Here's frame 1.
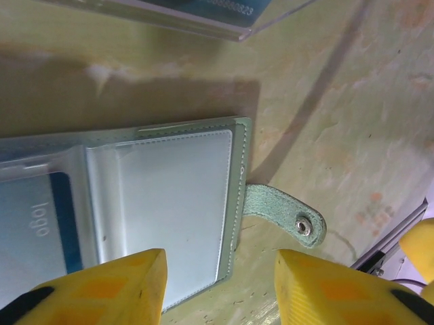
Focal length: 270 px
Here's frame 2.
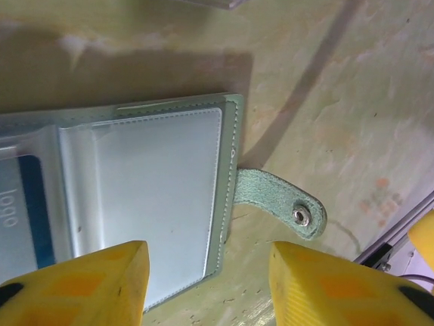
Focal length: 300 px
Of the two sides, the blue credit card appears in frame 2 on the left.
